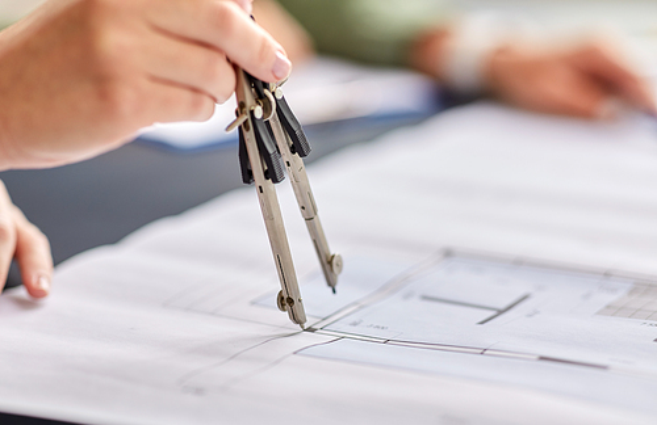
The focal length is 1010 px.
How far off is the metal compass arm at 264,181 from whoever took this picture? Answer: 447 mm.
